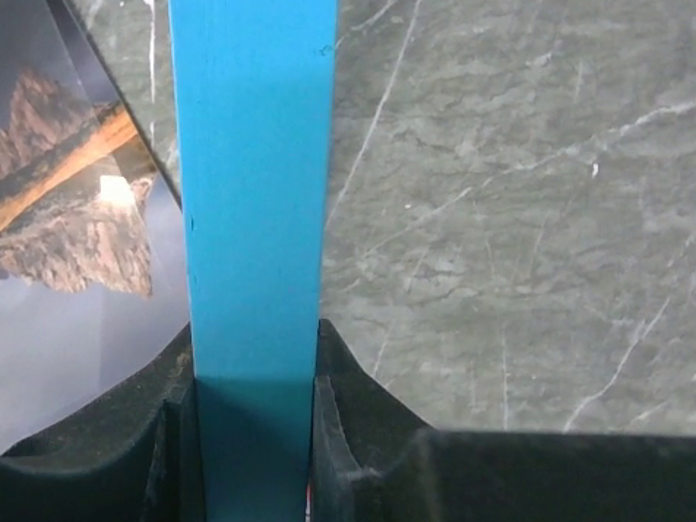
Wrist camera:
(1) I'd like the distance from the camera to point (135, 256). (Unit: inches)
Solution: 20.4
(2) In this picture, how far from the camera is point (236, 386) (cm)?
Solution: 10.5
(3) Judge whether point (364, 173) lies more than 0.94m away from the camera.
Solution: No.
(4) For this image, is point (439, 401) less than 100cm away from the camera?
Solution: Yes.
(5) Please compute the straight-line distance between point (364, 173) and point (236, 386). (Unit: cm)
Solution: 38.7
